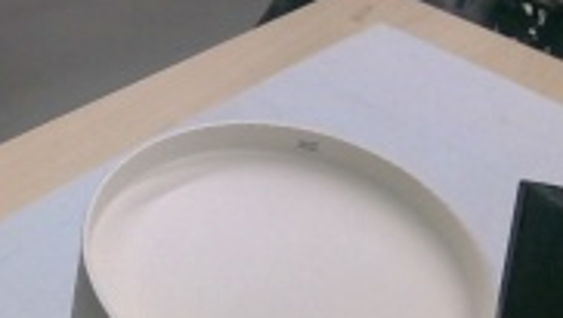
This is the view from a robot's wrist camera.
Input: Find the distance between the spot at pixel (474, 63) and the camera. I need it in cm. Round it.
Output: 60
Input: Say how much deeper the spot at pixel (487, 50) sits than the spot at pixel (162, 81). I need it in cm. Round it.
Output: 12
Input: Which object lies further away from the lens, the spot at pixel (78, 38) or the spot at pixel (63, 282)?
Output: spot at pixel (78, 38)
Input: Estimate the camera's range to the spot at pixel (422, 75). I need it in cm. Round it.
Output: 54
